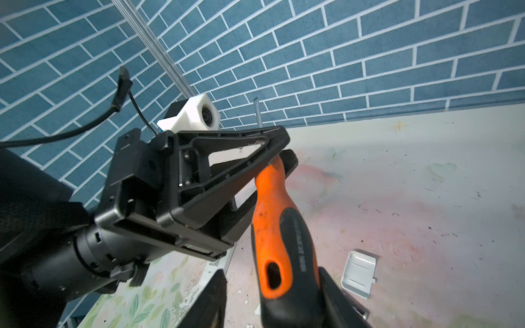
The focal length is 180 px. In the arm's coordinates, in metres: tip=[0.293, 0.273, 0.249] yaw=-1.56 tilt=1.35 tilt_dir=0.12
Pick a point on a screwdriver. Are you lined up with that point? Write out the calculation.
Screwdriver: at (292, 303)
Going straight down, the gripper lands at: (265, 277)
Gap right in the picture ~ 0.019 m
Gap up in the picture ~ -0.016 m
Picture right, in the arm's axes = (cos(yaw), sin(yaw)) = (cos(-1.56), sin(-1.56)) = (0.011, -1.000)
Picture up, in the arm's axes = (-sin(yaw), cos(yaw)) = (1.000, 0.011)
Move = gap right * picture right + gap up * picture up = 0.019 * (0.011, -1.000) + (-0.016) * (1.000, 0.011) = (-0.016, -0.019) m
Target = tip + move = (0.293, 0.273) + (-0.016, -0.019) = (0.277, 0.254) m
Distance to move = sqrt((-0.016)**2 + (-0.019)**2) = 0.025 m
Lined up (within 0.02 m)? 0.025 >= 0.02, so no
